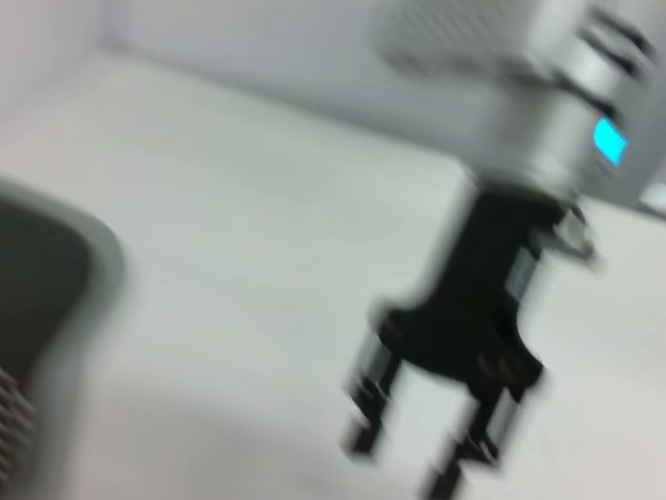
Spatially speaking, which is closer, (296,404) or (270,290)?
(296,404)

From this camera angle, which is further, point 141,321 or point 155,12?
point 155,12

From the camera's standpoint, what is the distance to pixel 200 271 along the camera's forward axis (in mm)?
574

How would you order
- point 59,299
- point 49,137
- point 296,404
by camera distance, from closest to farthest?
point 59,299 < point 296,404 < point 49,137

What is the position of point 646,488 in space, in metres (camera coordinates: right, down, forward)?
(0.190, 0.145, 0.500)

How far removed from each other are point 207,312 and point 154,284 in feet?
0.144

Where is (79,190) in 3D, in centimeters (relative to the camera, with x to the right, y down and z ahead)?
(-19.8, -4.7, 62.2)

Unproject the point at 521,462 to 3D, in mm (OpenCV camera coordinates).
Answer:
(114, 128, 495)

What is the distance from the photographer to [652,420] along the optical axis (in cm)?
55.0

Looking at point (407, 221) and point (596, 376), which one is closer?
point (596, 376)

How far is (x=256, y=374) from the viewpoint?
0.505m

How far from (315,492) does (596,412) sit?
0.695 feet

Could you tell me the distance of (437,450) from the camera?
48.7cm

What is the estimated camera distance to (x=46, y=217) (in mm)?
276

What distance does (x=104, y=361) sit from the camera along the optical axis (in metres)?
0.487

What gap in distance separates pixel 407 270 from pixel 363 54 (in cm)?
23.8

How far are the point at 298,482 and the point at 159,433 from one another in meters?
0.082

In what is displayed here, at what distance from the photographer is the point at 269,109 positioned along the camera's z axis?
795 mm

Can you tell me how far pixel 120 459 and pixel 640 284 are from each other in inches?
17.72

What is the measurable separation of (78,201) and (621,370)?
1.376 ft

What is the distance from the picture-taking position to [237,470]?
44.4 cm

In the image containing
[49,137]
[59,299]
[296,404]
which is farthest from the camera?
[49,137]

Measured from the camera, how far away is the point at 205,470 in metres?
0.439
